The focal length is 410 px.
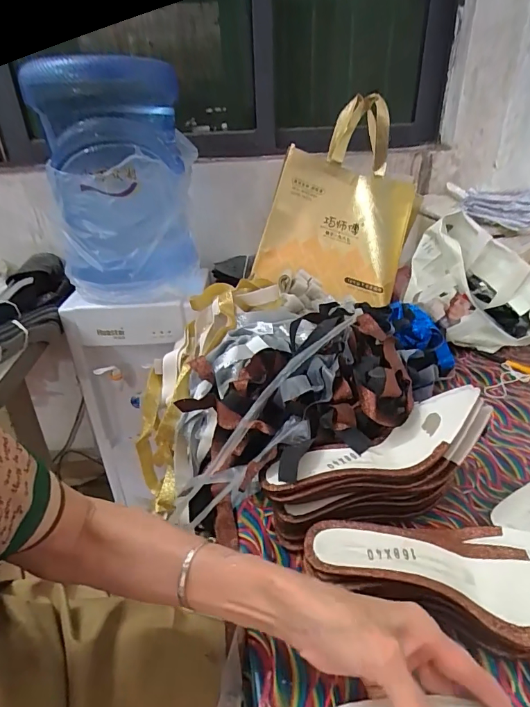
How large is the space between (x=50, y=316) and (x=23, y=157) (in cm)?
51.0

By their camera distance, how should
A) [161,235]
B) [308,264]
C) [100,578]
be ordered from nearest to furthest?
1. [100,578]
2. [161,235]
3. [308,264]

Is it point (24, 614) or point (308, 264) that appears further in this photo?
point (308, 264)

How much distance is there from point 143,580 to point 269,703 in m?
0.14

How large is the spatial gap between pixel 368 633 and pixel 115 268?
71.3 centimetres

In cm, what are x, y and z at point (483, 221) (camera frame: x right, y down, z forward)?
(44.5, -26.8, 84.4)

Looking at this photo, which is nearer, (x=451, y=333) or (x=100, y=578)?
(x=100, y=578)

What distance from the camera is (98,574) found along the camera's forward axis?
0.36 metres

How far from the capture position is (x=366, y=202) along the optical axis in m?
0.97

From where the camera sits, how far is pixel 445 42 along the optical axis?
1306mm

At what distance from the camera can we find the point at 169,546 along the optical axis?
351mm

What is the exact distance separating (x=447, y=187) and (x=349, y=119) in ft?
1.35

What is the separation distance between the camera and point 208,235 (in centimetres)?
139.2

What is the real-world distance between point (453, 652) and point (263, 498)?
25.4 cm

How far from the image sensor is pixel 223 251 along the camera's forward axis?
1.43 m

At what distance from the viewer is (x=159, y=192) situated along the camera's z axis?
76.0 cm

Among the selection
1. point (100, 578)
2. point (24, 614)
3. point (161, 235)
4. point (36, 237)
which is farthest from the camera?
point (36, 237)

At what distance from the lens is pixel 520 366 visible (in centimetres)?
75.4

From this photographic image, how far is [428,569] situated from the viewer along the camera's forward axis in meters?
0.36

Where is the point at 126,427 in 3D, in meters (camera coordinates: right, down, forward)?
(-0.345, 0.184, 1.033)

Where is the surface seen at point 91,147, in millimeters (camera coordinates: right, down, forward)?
(-310, -366, 737)

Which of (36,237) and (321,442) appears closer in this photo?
(321,442)

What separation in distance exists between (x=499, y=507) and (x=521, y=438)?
0.17m
